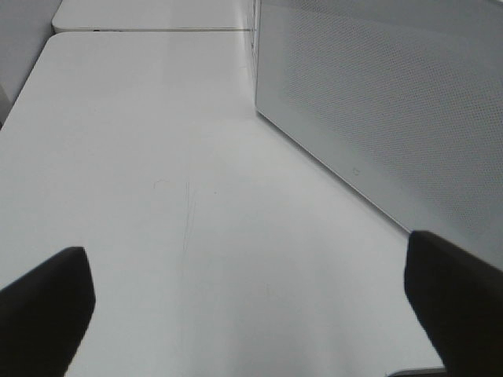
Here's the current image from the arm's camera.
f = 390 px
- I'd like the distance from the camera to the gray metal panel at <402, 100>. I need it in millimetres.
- It's about 350 mm away.
